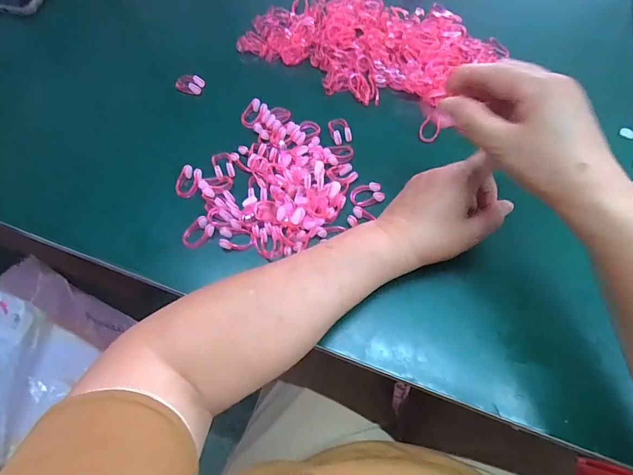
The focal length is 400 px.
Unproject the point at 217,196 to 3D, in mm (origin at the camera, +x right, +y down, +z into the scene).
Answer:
(-106, -44, 427)

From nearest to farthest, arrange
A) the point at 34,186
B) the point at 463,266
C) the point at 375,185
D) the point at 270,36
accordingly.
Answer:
the point at 463,266 → the point at 375,185 → the point at 270,36 → the point at 34,186

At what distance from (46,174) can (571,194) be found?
3.117 ft

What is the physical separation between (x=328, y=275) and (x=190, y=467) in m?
0.165

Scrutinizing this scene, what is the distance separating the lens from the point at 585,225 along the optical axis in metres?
0.261

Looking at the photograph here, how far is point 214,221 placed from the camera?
0.413 metres

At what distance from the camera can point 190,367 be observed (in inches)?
11.09

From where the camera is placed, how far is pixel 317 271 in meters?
0.333

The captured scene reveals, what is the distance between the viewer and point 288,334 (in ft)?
1.040

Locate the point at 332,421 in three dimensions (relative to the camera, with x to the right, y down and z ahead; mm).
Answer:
(19, 218, 471)

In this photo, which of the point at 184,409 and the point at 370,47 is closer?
the point at 184,409

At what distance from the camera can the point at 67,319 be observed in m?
0.795

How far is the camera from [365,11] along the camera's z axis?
55.1cm

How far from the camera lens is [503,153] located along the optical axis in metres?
0.282

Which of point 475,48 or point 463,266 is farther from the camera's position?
point 475,48

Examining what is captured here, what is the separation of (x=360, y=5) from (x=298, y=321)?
0.464 metres

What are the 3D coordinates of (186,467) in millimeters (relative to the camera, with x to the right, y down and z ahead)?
(-82, 146, 253)

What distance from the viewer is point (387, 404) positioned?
1.770ft

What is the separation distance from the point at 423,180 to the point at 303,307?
16.4 cm

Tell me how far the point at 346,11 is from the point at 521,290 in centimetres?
42.6

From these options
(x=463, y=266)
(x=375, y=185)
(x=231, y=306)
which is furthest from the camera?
(x=375, y=185)

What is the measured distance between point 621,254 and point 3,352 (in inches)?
30.56
